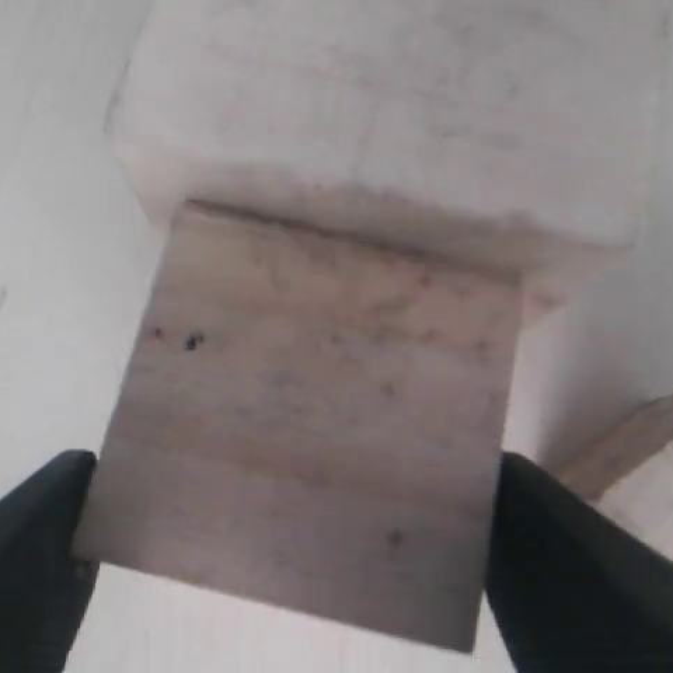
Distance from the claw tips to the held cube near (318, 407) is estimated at 23 millimeters.
